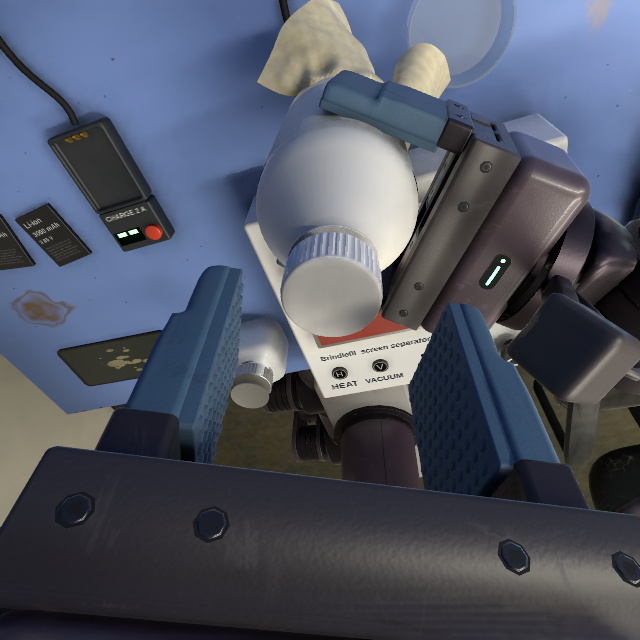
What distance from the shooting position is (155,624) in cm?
5.1

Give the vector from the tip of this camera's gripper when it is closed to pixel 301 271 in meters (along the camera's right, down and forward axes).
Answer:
(-0.010, -0.020, 0.004)

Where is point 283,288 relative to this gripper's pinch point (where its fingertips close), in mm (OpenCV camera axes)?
(-16, -15, 8)

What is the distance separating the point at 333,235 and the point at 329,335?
35mm

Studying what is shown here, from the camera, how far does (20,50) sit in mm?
350

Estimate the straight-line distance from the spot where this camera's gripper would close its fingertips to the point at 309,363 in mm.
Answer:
346

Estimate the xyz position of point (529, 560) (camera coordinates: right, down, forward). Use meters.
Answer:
(0.030, 0.035, 0.062)

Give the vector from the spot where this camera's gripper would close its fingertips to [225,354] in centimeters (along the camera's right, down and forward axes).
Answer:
(-2.7, 0.4, -2.7)

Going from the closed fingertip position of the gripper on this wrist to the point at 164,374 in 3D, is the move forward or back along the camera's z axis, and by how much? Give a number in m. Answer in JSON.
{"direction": "back", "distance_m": 0.048}

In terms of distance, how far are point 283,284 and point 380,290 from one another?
3.1 cm

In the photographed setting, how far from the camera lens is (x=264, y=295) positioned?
503 millimetres

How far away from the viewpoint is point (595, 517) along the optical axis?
69 mm

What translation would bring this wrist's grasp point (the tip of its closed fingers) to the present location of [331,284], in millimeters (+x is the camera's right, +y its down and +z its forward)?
(-1, -16, 6)

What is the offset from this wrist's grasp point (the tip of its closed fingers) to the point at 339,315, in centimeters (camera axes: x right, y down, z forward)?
(0.2, -0.6, 1.4)

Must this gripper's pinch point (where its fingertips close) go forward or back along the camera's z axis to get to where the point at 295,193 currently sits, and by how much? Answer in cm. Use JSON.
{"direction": "forward", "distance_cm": 3.1}

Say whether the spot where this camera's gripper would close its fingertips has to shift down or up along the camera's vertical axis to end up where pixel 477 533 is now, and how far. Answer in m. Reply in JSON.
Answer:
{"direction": "down", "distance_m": 0.027}

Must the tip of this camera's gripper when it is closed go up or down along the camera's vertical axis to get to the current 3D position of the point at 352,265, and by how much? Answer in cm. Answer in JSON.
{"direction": "up", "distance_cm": 2.1}

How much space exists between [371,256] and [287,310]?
0.033 metres

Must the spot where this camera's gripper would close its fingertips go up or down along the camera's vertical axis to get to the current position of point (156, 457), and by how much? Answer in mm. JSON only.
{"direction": "down", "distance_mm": 18}

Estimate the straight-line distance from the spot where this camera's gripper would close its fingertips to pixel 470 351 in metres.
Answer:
0.041
